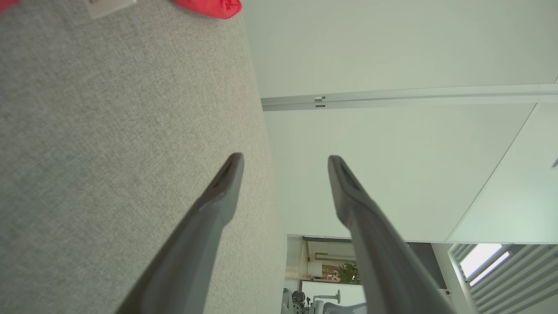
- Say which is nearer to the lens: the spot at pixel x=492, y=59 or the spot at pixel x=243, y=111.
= spot at pixel x=243, y=111
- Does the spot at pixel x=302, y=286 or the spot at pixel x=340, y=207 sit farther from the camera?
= spot at pixel x=302, y=286
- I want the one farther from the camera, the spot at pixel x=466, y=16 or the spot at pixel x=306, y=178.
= spot at pixel x=306, y=178
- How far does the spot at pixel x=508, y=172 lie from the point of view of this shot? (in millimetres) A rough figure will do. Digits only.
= 805
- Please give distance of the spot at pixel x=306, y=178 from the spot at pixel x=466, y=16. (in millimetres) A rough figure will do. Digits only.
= 776
